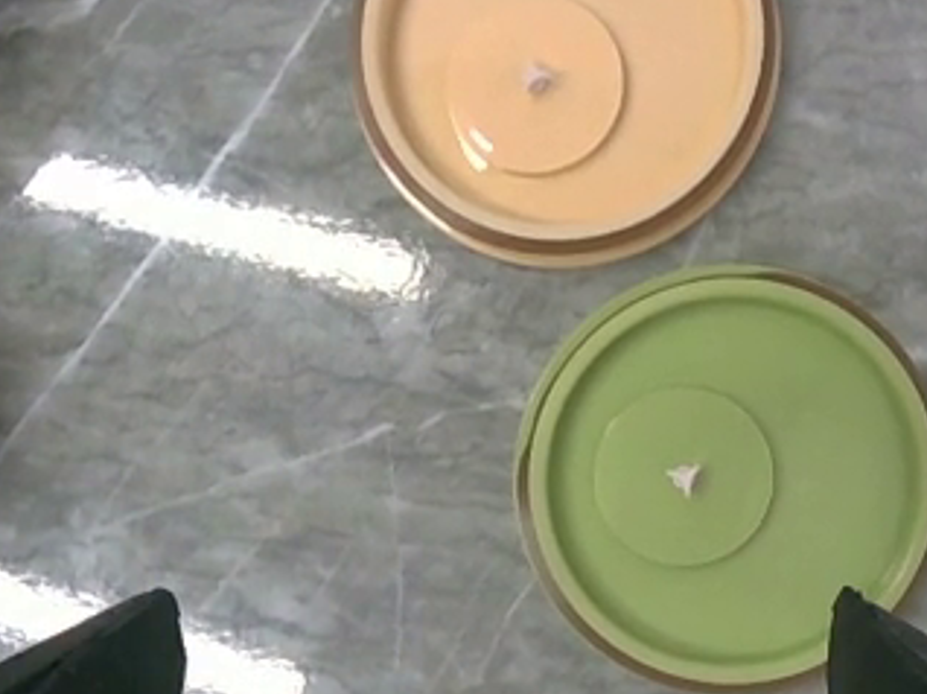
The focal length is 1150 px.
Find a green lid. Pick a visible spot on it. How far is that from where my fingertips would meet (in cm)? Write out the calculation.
Where the fingertips would meet: at (496, 623), depth ≈ 14.9 cm
Green lid: at (727, 465), depth ≈ 30.1 cm
Forward = object depth - fingertip depth = 30.1 - 14.9 = 15.2 cm
Right of the fingertips ≈ 5.5 cm
Down from the fingertips ≈ -2.3 cm
Total distance = √(forward² + right² + down²) = √(15.2² + 5.5² + (-2.3)²) = 16.3 cm
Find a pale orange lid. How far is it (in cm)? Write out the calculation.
Position in the image: (569, 27)
Edges: (360, 48), (776, 48)
Span in pixels = 776 - 360 = 416 px
Physical span ≈ 11.1 cm
Depth = focal length · physical span / span in pixels = 1150 · 11.1 / 416 = 30.7 cm
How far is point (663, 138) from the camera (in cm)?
30.1
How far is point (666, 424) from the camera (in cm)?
30.2
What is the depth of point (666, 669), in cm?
30.4
